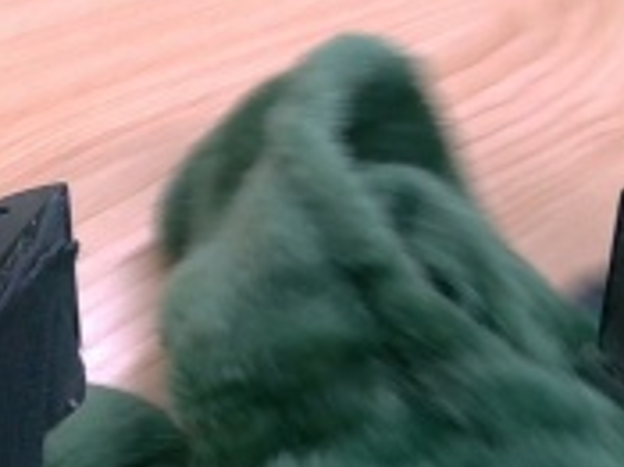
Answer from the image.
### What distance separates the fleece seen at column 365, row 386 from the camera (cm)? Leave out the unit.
14.9

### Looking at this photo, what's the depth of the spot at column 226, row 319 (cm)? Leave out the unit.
15.5

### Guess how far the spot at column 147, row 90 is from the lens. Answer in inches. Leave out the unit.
9.4

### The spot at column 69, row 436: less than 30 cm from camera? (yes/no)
Yes.

